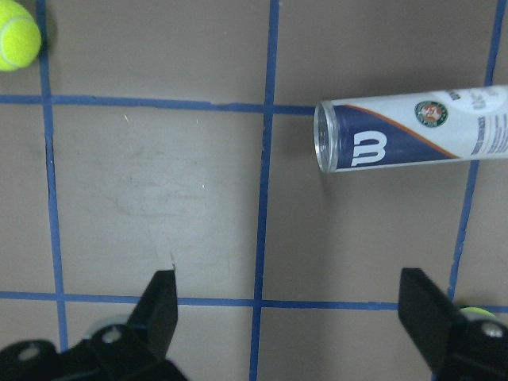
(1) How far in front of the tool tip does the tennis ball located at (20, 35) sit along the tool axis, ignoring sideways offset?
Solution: 21.2 cm
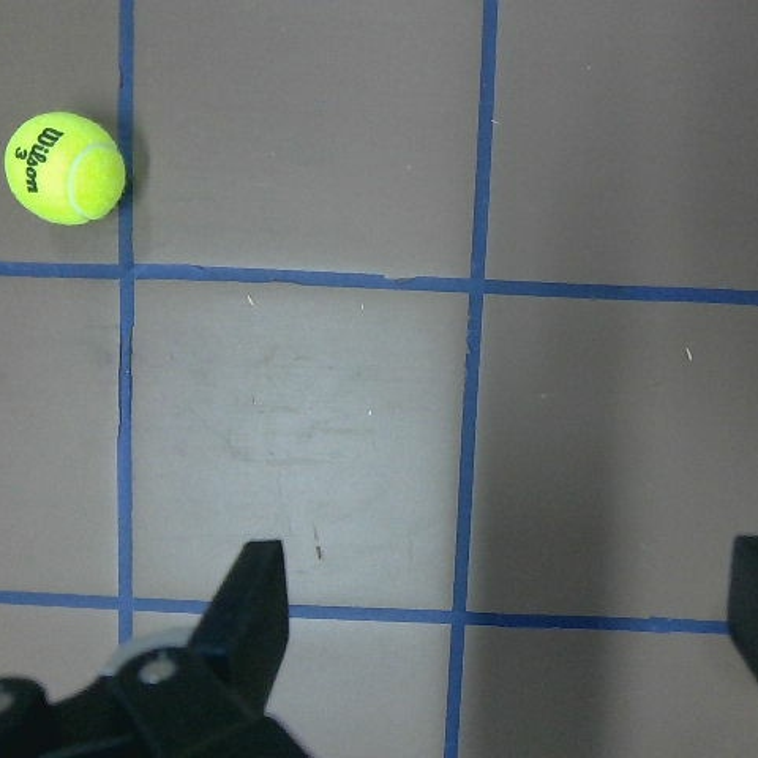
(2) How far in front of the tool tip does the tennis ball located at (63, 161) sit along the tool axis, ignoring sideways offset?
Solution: 30.2 cm
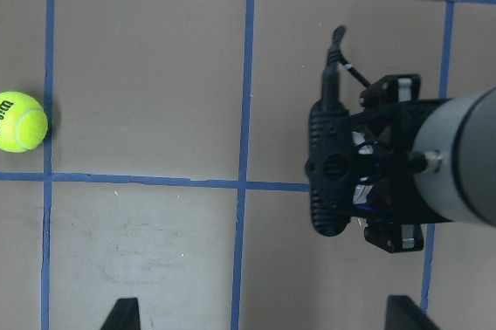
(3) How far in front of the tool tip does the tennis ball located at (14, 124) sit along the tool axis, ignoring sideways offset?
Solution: 29.5 cm
